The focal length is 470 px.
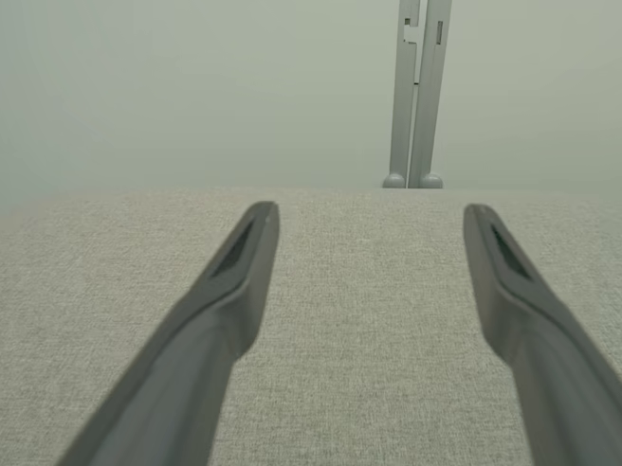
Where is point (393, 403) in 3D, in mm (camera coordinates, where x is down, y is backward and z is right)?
(91, -253, 45)

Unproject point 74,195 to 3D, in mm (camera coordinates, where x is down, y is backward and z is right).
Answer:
(-40, -504, -246)

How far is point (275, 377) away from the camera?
0.270m

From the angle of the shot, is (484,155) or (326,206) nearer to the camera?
(326,206)

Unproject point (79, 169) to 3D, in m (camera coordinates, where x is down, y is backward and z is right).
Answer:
(-0.111, -0.818, -0.393)

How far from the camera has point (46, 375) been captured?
28.3cm

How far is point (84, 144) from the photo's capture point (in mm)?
797

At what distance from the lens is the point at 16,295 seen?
0.347 m

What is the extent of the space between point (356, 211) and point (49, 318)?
253 mm

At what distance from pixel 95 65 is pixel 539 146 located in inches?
29.63

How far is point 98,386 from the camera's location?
27.3 cm

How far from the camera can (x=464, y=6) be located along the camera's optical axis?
0.669m

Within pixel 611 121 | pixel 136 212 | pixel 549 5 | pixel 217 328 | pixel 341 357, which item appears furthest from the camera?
pixel 611 121

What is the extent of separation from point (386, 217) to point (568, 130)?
539 millimetres

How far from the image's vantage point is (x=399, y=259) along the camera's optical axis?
0.360m

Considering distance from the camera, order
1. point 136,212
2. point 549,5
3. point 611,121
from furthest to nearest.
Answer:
point 611,121 > point 549,5 > point 136,212

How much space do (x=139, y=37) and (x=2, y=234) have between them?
16.01 inches

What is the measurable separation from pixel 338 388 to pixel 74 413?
0.456 ft

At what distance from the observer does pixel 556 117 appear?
29.61 inches

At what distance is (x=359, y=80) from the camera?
73.6 cm

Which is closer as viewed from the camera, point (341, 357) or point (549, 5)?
point (341, 357)

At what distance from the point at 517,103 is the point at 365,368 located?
0.642 meters

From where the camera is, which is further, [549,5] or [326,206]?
[549,5]
